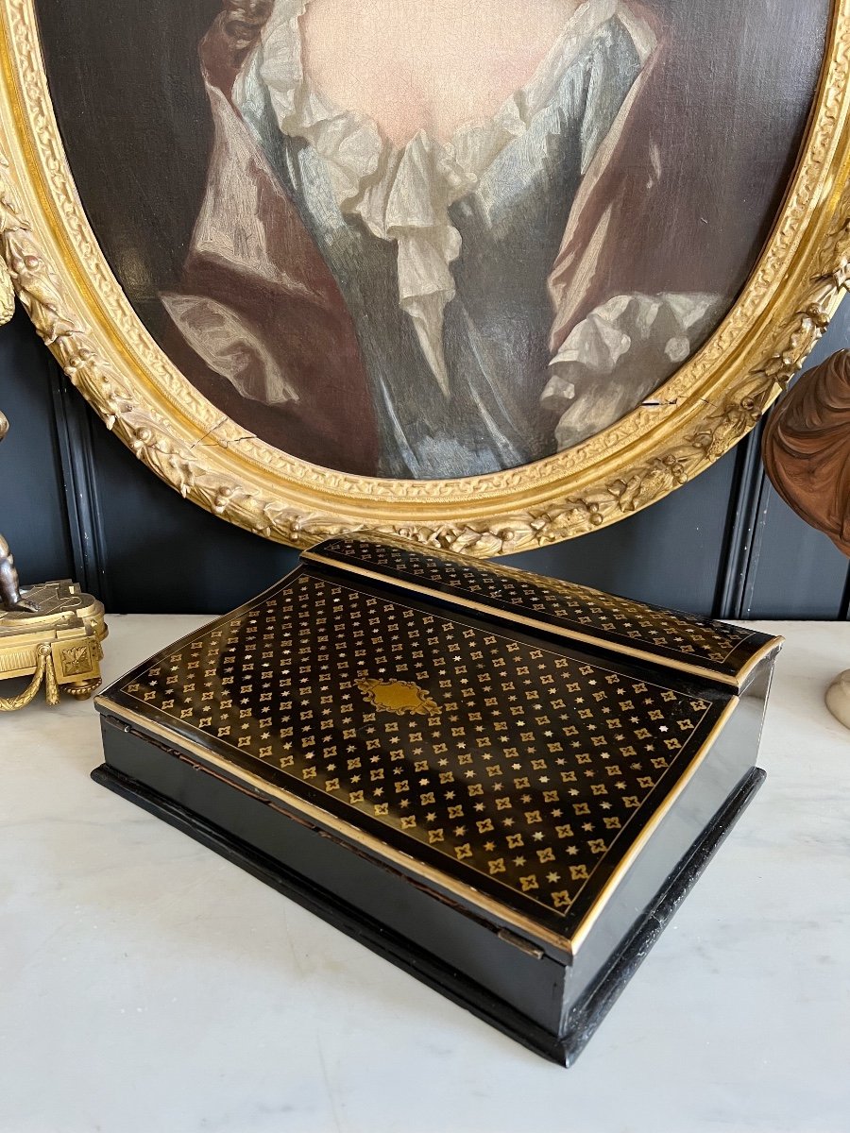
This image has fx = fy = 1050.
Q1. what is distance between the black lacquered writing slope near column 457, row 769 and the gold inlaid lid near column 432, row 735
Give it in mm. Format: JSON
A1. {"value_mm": 30}

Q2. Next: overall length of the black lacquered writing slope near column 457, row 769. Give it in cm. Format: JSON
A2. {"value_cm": 34.3}

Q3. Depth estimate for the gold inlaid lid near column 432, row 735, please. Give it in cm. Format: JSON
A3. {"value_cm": 56.2}

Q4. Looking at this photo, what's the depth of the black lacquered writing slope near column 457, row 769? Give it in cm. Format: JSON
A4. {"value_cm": 53.8}

